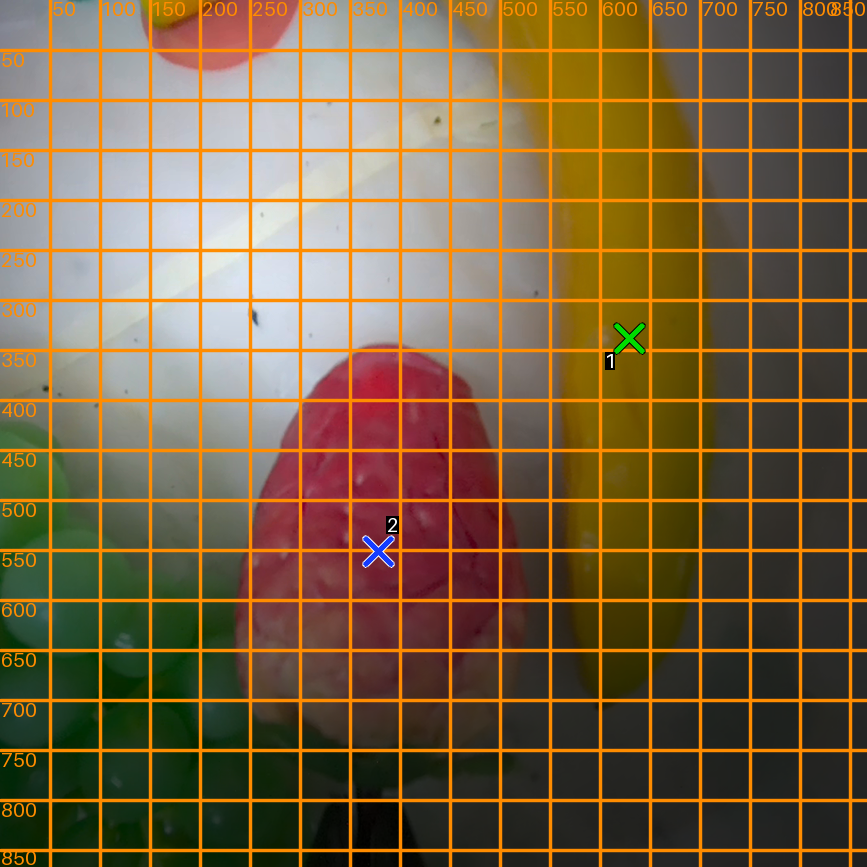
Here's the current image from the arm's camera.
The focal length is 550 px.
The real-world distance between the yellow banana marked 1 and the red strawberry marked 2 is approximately 5.9cm.
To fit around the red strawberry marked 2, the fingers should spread 4.7cm.
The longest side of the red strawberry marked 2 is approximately 6.7cm.
